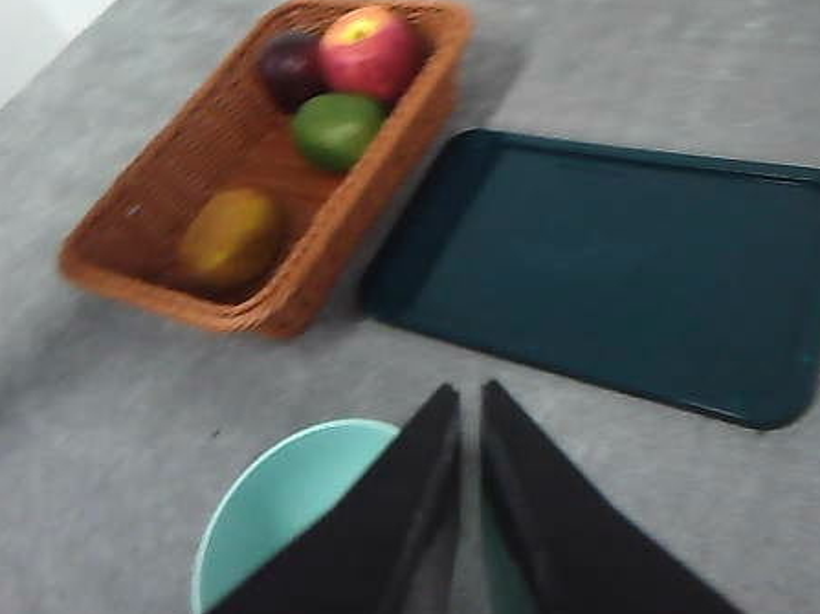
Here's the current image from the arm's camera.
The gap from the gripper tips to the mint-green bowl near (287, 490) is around 0.310 metres.
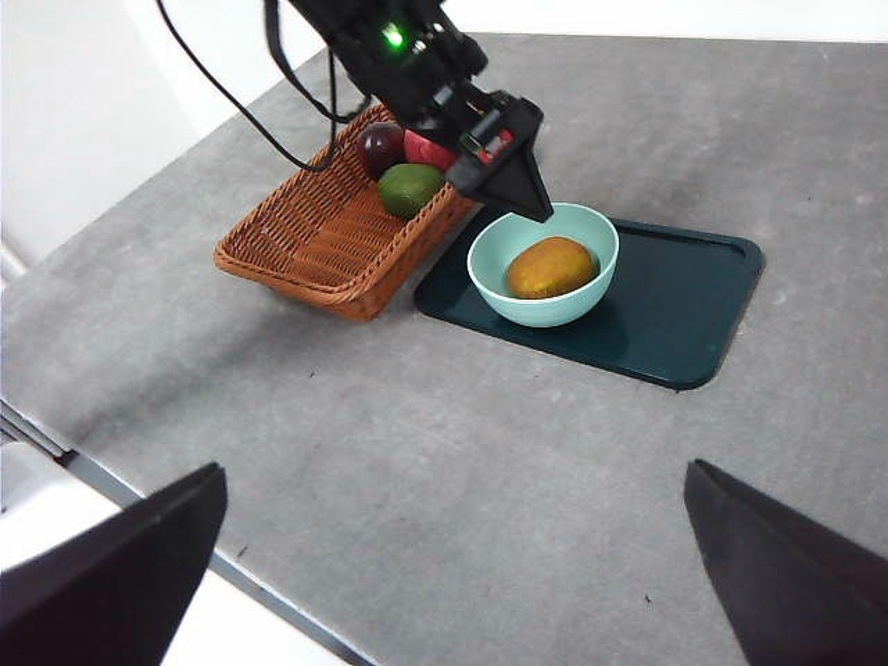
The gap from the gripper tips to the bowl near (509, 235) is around 0.431 metres.
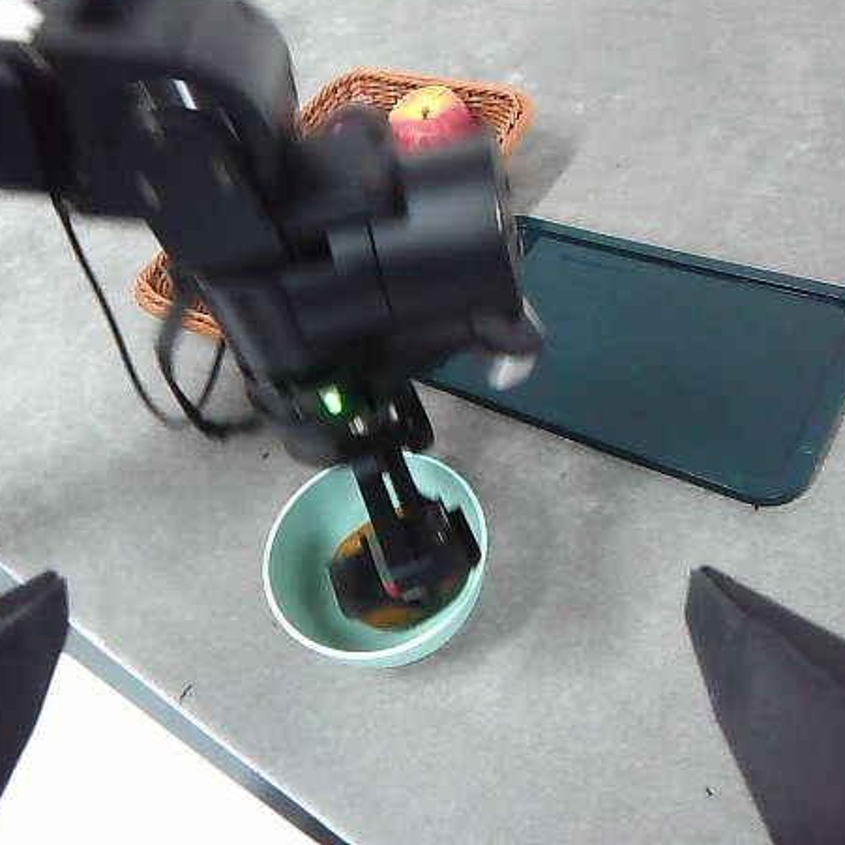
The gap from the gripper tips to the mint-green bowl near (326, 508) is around 0.360 metres.
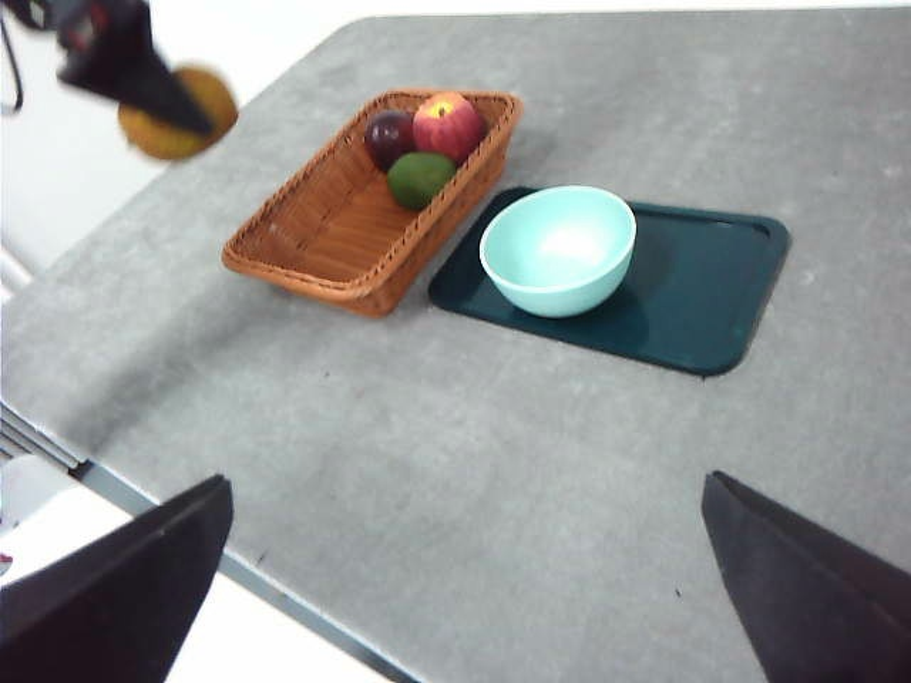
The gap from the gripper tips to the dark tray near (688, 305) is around 0.403 metres.
